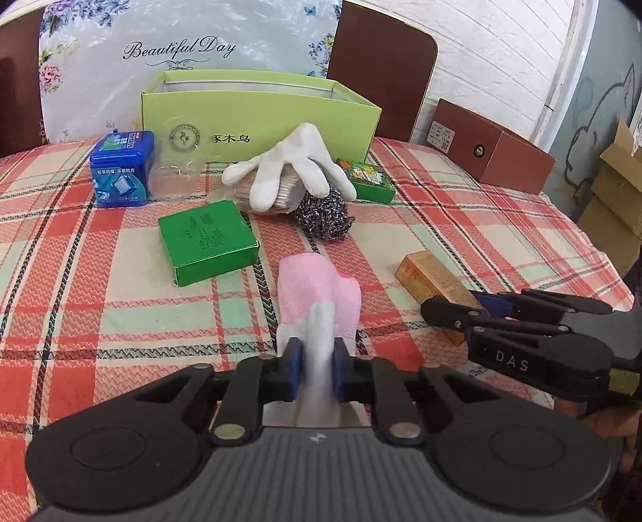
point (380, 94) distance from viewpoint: 0.466 meters
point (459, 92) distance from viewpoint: 0.523 meters
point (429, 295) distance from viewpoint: 0.216 meters
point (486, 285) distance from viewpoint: 0.267 meters
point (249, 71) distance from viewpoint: 0.364 meters
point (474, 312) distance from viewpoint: 0.173 meters
